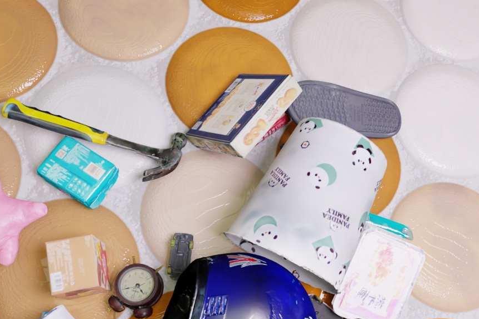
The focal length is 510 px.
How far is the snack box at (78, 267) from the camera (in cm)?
90.3
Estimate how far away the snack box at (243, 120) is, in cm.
98.8
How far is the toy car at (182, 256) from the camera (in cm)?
96.2
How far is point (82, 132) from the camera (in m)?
0.945
